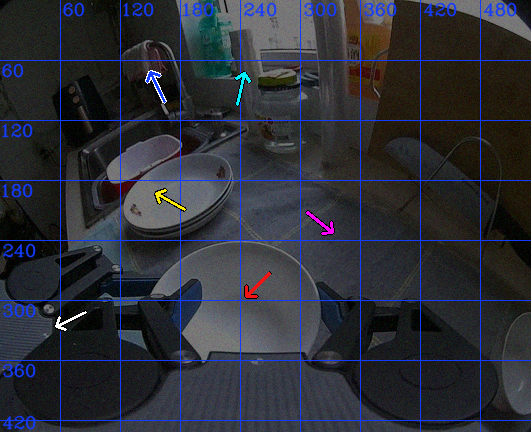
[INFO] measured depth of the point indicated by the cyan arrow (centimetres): 44
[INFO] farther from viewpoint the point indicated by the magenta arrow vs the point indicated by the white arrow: point indicated by the magenta arrow
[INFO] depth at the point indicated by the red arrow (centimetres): 15
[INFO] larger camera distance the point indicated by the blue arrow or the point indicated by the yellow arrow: point indicated by the blue arrow
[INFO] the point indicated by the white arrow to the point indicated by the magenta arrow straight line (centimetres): 30
